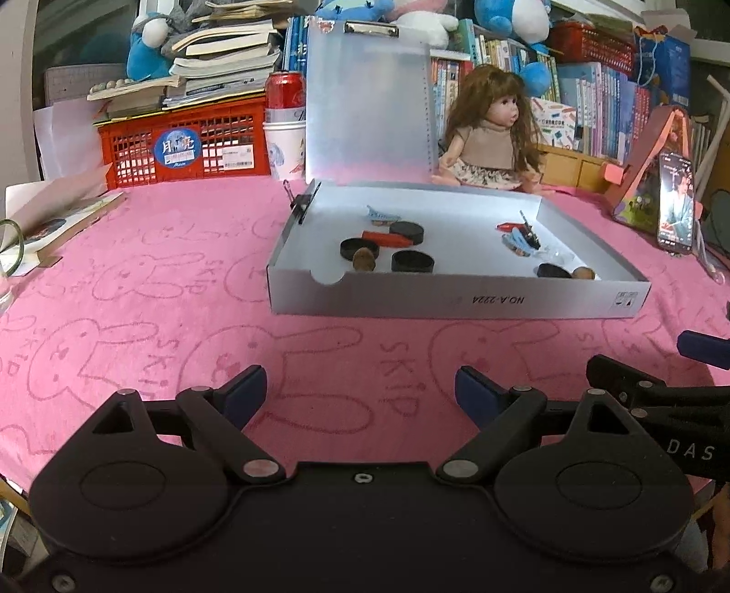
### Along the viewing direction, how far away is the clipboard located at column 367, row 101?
20.2 in

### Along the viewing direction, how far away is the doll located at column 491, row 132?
19.9 in

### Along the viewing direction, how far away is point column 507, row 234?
13.8 in

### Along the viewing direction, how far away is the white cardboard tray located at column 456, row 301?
8.2 in

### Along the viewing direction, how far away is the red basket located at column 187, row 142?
21.0 in

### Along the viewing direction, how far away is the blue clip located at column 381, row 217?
13.9 in

